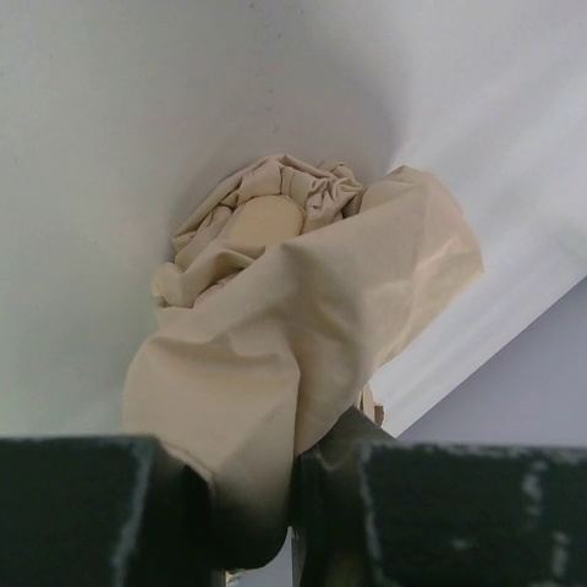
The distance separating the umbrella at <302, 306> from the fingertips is 6.9 cm.
